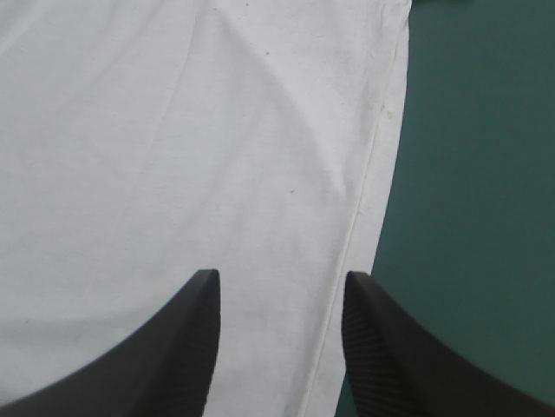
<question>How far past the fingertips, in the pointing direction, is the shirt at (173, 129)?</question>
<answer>21.6cm</answer>
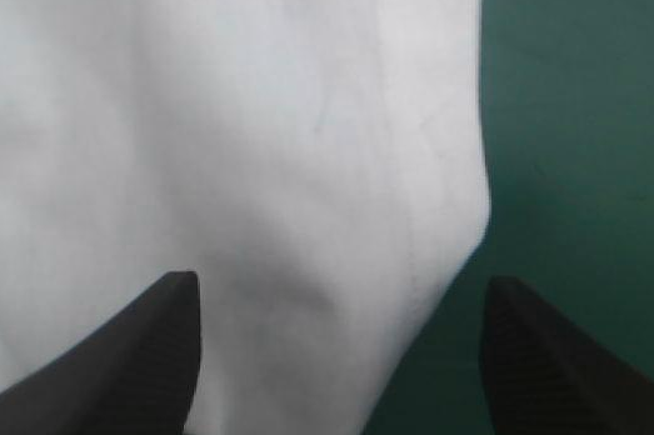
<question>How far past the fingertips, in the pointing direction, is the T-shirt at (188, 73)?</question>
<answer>3.4cm</answer>
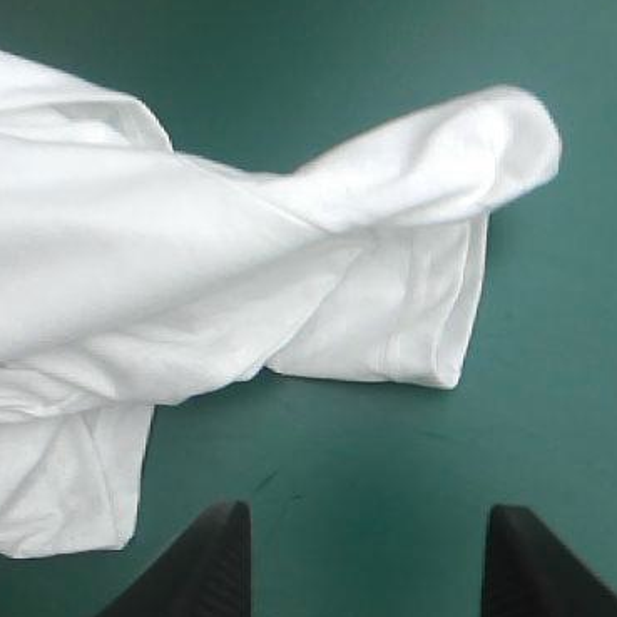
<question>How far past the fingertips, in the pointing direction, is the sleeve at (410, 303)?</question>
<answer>19.7cm</answer>
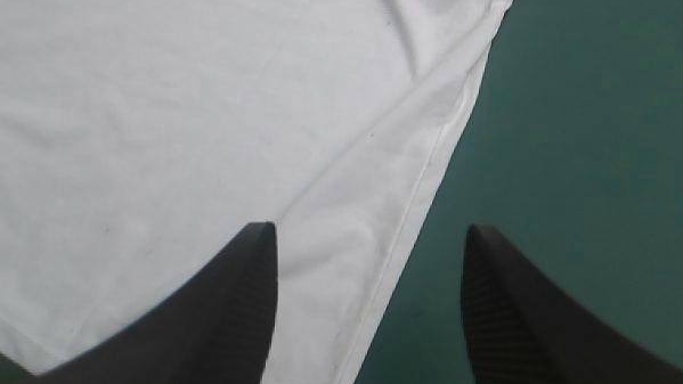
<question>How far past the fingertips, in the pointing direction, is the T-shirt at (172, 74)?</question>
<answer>31.0cm</answer>
